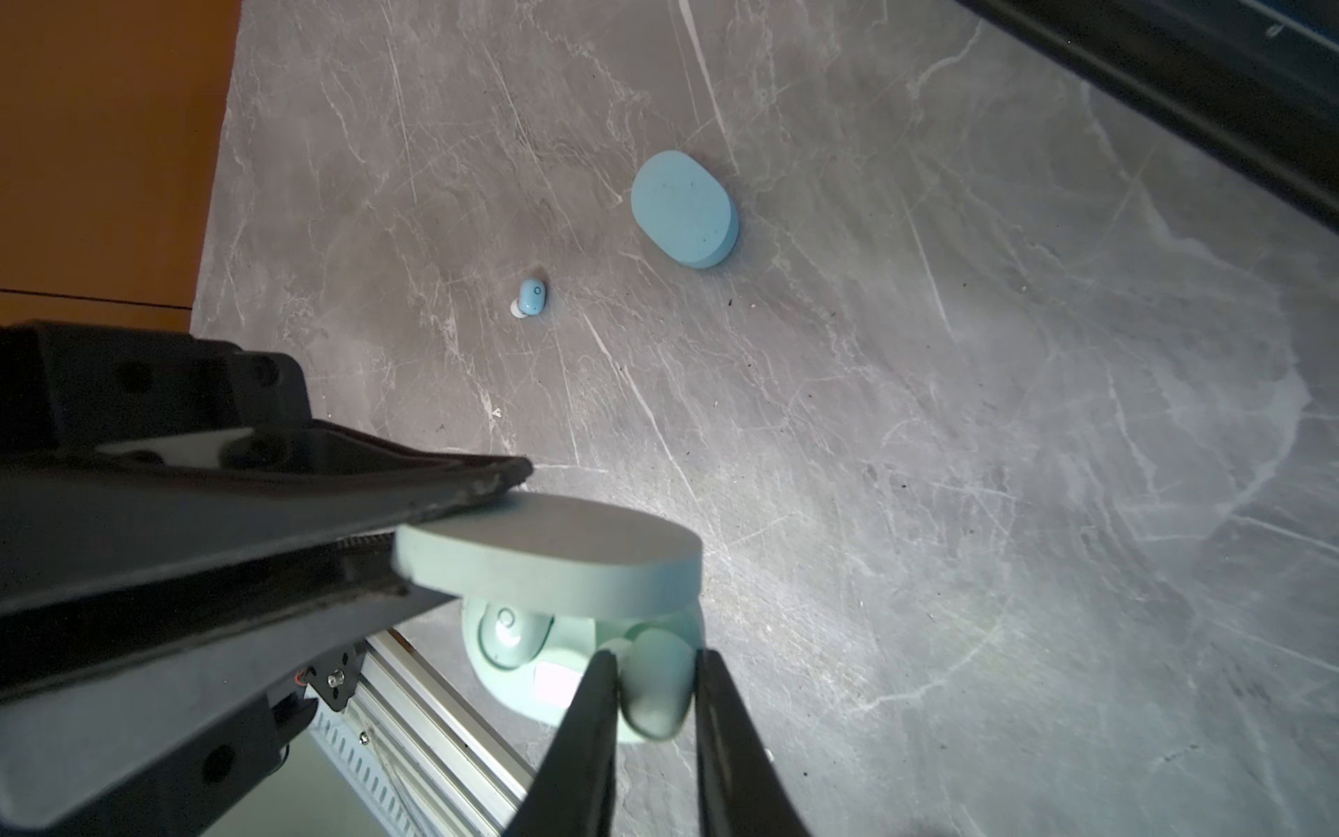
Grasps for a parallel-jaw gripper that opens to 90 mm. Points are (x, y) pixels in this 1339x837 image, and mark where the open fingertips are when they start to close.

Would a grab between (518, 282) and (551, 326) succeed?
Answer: Yes

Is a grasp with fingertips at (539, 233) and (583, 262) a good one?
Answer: No

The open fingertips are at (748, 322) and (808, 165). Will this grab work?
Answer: No

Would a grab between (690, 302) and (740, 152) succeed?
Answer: Yes

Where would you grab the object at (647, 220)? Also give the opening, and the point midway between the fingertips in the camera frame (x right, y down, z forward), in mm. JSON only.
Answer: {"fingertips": [[653, 266], [732, 165]], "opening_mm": 62, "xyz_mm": [20, -94, 251]}

